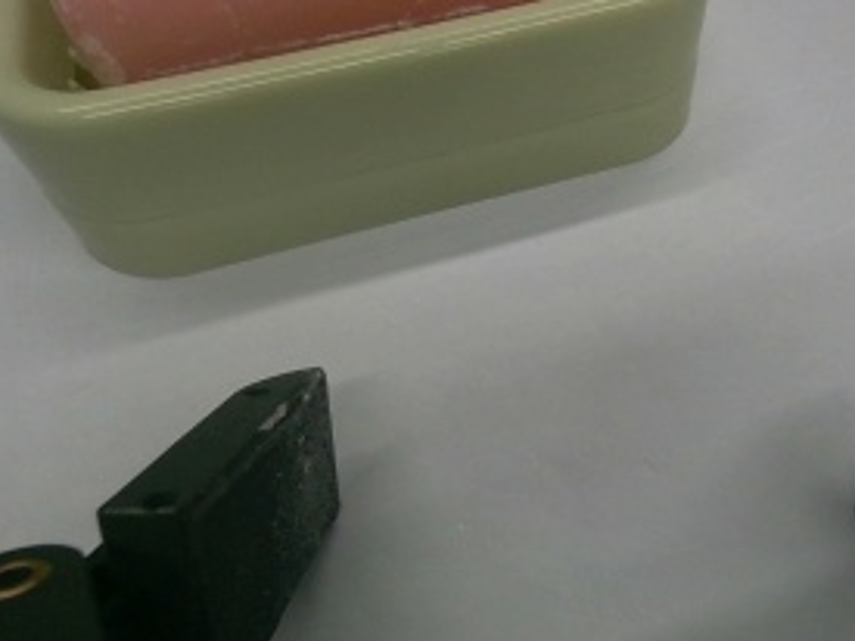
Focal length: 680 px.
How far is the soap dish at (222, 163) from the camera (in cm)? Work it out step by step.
Physical size ≈ 11.2 cm
Opposite edges: (4, 138), (673, 138)
Apparent size = 673 − 4 = 669 px
Distance from the camera = focal length × physical size ÷ apparent size = 680 × 11.2 ÷ 669 = 11.4 cm
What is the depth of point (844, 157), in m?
0.137
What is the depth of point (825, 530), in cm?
10.0
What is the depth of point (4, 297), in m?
0.119
